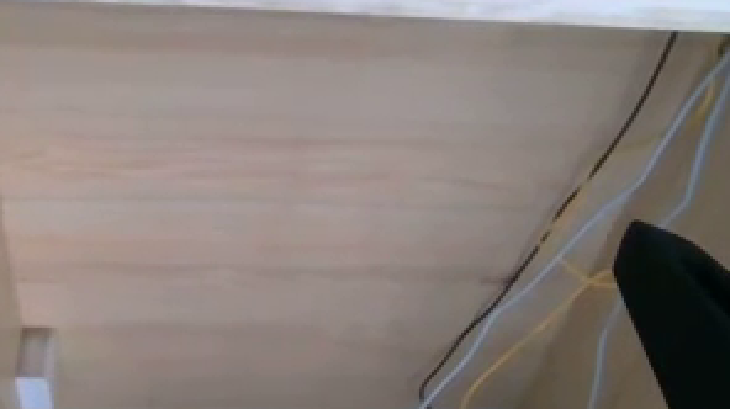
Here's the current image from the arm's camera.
[request] is the spot at pixel <43, 141> behind the spot at pixel <487, 186> depth-wise
[reply] No
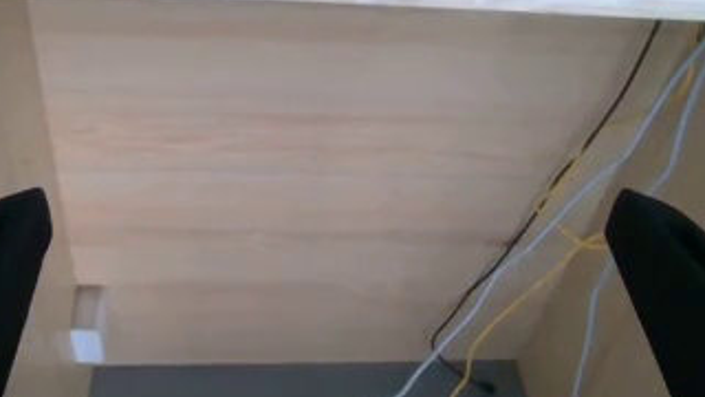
[request] is the spot at pixel <296, 14> behind the spot at pixel <294, 221> depth-wise
[reply] No
